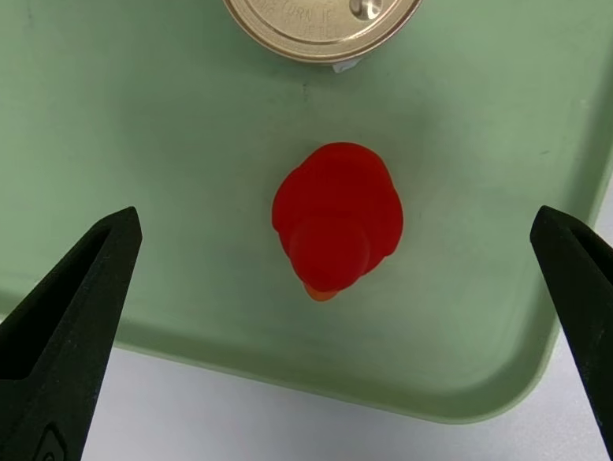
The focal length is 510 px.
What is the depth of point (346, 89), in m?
0.19
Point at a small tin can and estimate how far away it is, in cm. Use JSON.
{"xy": [319, 8], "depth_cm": 15.2}
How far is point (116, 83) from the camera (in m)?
0.20
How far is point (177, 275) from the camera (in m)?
0.21
